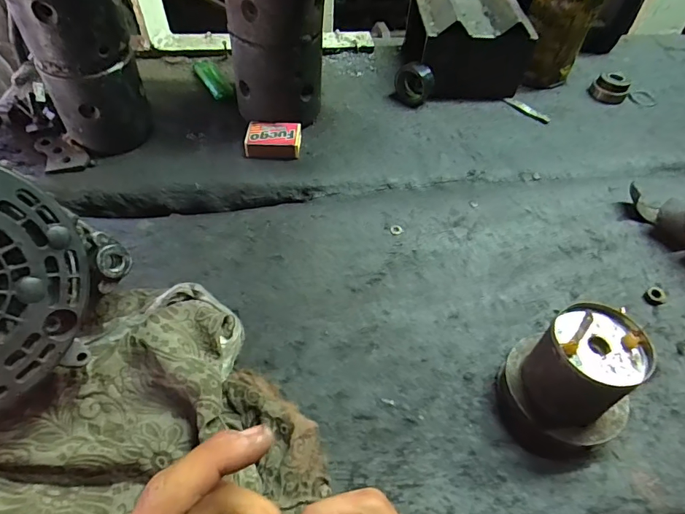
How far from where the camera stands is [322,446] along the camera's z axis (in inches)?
10.92

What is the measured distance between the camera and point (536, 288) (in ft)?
1.163

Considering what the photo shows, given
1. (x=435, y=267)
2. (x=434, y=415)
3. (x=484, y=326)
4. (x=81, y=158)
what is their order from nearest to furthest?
(x=434, y=415) < (x=484, y=326) < (x=435, y=267) < (x=81, y=158)

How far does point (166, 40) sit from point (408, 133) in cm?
32.1

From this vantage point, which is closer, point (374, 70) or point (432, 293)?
point (432, 293)

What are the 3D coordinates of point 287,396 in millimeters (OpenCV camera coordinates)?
(-37, 93, 296)

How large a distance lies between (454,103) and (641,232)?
234mm

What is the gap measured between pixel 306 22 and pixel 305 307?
0.250 meters

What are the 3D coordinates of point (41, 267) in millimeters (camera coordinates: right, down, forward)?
(-145, 5, 209)

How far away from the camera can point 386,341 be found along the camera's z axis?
1.074 feet

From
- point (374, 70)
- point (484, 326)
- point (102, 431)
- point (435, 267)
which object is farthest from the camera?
point (374, 70)

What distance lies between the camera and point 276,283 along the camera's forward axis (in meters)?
0.355

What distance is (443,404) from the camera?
29.8cm

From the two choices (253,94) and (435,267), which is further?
(253,94)

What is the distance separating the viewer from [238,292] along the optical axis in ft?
1.138

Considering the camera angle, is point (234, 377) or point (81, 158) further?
point (81, 158)

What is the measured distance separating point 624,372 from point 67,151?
0.477m

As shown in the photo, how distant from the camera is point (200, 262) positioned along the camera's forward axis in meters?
0.360

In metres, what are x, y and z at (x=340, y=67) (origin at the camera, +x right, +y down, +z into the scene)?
(-0.003, -0.239, 0.540)

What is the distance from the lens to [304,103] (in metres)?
0.438

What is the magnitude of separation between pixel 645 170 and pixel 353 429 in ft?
1.308

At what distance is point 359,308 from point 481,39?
324 millimetres

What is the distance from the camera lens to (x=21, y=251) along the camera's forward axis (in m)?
0.202
